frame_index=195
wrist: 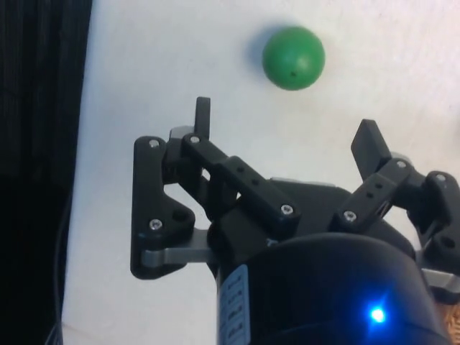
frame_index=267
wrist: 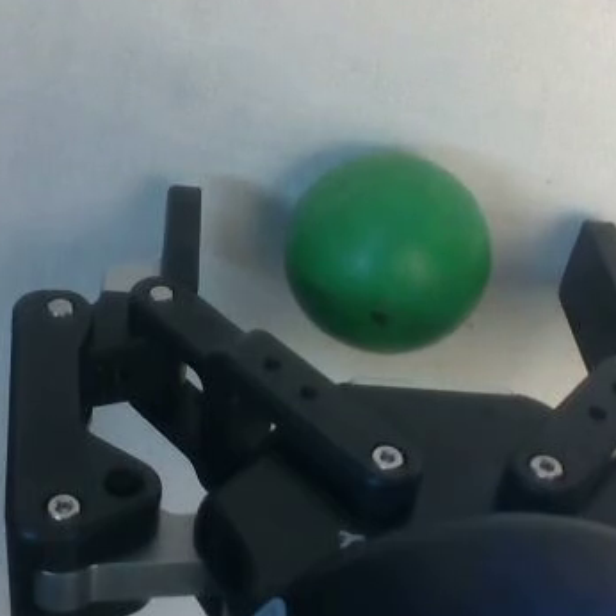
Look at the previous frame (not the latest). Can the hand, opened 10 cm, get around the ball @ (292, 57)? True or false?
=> true
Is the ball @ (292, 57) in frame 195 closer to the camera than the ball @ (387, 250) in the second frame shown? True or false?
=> false
